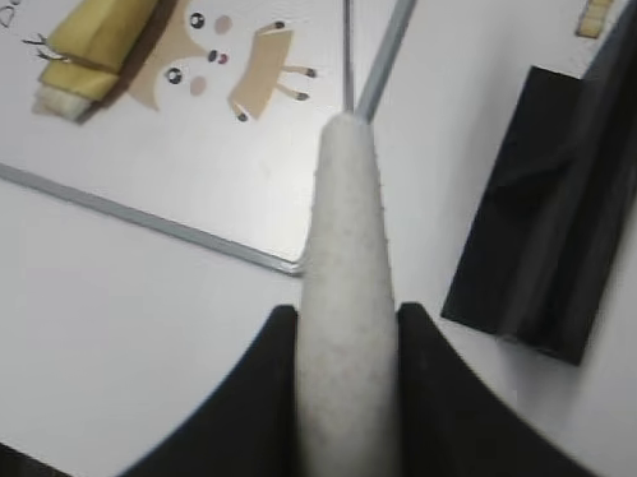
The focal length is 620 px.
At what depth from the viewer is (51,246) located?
16.04 inches

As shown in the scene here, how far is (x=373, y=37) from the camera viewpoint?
0.381 metres

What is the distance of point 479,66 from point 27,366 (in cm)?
33.1

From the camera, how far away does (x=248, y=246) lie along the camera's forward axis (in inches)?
14.90

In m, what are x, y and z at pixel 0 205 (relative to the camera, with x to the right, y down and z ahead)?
(-0.203, -0.021, 0.418)

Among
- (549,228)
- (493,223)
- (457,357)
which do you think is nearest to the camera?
(457,357)

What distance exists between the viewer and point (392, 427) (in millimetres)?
96

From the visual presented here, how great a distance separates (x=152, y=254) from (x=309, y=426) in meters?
0.317

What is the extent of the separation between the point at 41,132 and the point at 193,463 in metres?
0.394

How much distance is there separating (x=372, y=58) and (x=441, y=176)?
85mm

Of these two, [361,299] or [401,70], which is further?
[401,70]

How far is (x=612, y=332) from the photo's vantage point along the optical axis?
343mm

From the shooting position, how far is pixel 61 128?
41.5 centimetres

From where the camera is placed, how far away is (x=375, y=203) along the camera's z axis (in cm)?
12.4

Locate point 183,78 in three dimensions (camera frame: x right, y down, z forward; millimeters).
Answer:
(-85, -102, 402)

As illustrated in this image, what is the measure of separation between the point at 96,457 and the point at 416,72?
0.300 m

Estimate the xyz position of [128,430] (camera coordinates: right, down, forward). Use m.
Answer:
(-0.112, 0.114, 0.384)

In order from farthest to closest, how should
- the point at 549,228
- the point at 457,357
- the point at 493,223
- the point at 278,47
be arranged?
the point at 278,47 → the point at 493,223 → the point at 549,228 → the point at 457,357

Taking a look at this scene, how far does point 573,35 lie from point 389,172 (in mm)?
136

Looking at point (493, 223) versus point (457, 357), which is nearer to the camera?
point (457, 357)

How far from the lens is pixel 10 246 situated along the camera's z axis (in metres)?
0.413

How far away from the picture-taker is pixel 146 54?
16.13 inches

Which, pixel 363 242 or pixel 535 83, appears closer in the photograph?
pixel 363 242
